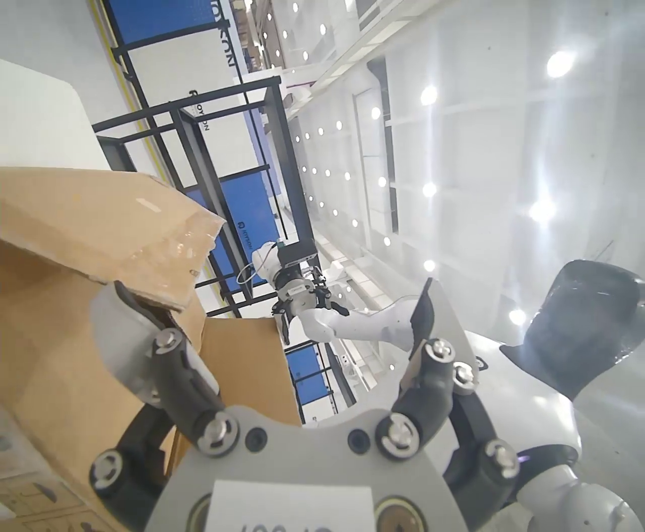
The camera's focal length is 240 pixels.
From the viewpoint of this photo, the spot at (498, 36) is 3.16 m away.
The distance from the camera to the spot at (462, 27) comes out to 3.43 m.
The spot at (467, 128) sits 4.00 m from the camera.
The estimated distance from the spot at (520, 163) to the spot at (511, 108) is 0.84 m.
Looking through the camera, the spot at (500, 51) is about 3.22 m away.
